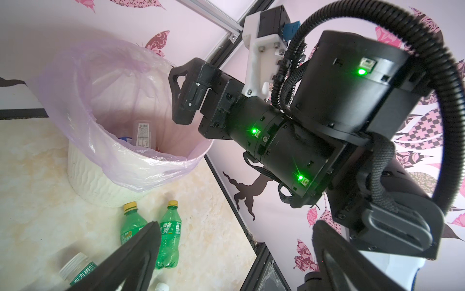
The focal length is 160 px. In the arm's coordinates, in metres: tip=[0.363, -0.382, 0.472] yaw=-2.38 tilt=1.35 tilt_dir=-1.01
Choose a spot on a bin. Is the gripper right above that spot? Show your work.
Bin: pixel (100, 181)
Spot straight below the gripper: below the picture
Gap right in the picture ≈ -0.078 m
Gap up in the picture ≈ 0.143 m
Picture right, in the arm's axes = (cos(yaw), sin(yaw)) = (cos(-2.38), sin(-2.38)) = (-0.724, -0.690)
Picture up, in the arm's axes = (-sin(yaw), cos(yaw)) = (0.690, -0.724)
Move = gap right × picture right + gap up × picture up = -0.078 × (-0.724, -0.690) + 0.143 × (0.690, -0.724) = (0.155, -0.050) m
Goal = tip + move = (0.363, -0.382) + (0.155, -0.050) = (0.518, -0.432) m
Distance to move = √(0.155² + (-0.050)²) = 0.163 m
Lined up (within 0.02 m)? 0.163 ≥ 0.02, so no
